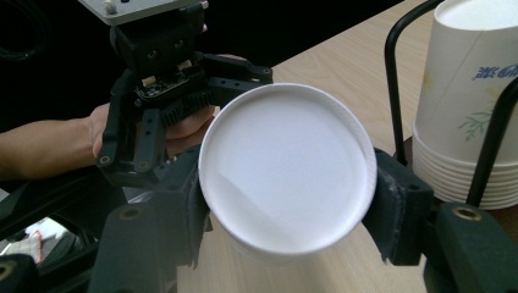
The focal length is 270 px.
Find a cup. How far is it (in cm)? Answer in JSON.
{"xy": [286, 166], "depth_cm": 8.0}
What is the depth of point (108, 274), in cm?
4.9
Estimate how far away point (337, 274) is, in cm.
19.4
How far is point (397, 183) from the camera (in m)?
0.074
